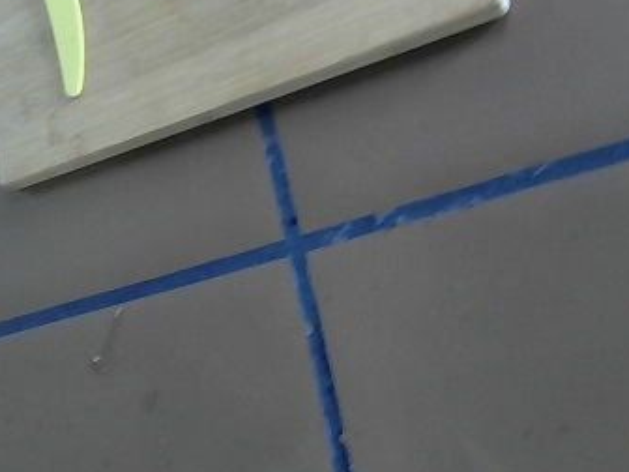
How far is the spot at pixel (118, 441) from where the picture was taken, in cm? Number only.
50.1

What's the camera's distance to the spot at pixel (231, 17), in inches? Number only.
18.7

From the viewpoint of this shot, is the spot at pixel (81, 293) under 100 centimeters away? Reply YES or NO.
YES

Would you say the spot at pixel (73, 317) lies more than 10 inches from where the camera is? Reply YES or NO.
YES

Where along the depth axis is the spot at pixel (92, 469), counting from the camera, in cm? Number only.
50.6

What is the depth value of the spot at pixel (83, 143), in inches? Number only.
19.8

